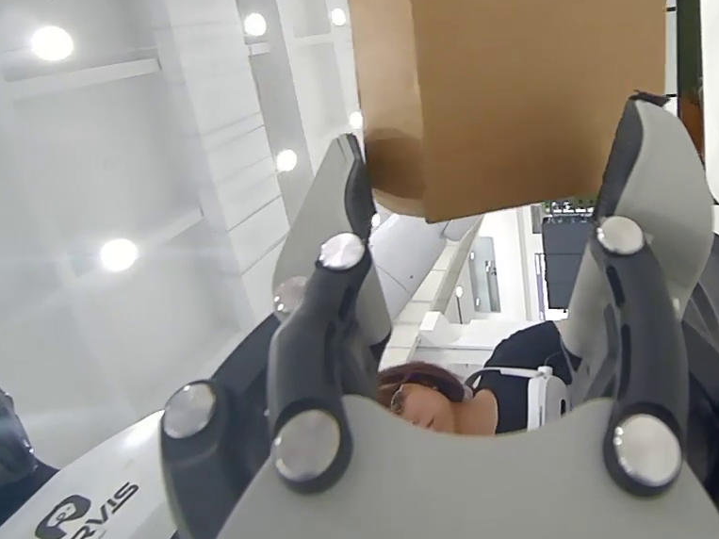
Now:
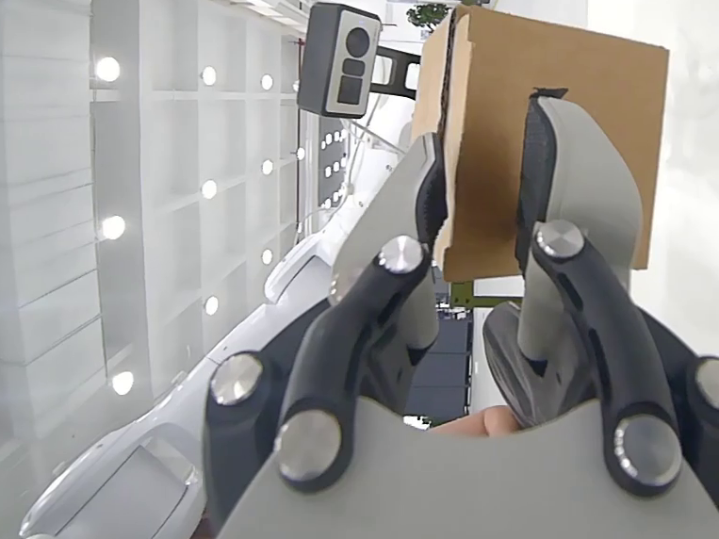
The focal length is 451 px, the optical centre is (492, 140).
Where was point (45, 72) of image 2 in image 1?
[208, 33]
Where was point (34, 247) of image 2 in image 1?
[232, 180]
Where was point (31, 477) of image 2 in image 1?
hidden
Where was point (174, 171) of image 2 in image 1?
[327, 105]
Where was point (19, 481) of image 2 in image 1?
hidden
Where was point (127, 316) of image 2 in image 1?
hidden
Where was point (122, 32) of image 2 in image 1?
out of view
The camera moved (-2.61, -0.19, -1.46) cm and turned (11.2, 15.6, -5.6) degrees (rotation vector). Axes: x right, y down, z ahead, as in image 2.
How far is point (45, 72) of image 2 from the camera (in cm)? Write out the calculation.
In image 1: (208, 33)
Lens distortion: too large to triangulate
Estimated depth: about 313.0 cm
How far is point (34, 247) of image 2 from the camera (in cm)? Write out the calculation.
In image 1: (232, 180)
Lens distortion: too large to triangulate
Estimated depth: about 307.9 cm
